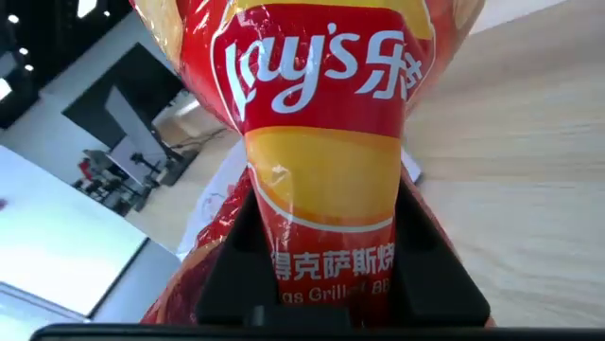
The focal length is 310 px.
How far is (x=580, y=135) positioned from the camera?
27.8 cm

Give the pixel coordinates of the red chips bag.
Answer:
[321, 170]

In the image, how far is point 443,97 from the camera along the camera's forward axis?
44.7 cm

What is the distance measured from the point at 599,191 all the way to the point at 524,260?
0.259ft

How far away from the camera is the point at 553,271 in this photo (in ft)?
0.748

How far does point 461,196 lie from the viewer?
320 millimetres

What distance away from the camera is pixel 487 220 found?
11.25 inches

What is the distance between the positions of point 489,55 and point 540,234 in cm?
29.9

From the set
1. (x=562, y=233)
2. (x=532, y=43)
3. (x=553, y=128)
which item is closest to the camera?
(x=562, y=233)

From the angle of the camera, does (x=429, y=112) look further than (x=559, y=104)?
Yes

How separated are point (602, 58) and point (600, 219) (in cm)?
19.6

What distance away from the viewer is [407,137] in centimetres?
43.9

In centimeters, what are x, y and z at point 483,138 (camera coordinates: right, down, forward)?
(20.8, -3.6, 34.9)

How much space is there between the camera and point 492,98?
0.380 metres

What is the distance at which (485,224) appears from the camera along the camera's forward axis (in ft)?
0.932

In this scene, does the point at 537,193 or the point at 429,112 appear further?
the point at 429,112

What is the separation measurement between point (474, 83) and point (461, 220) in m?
0.221

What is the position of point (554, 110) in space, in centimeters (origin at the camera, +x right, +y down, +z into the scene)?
(26.0, -6.2, 31.3)
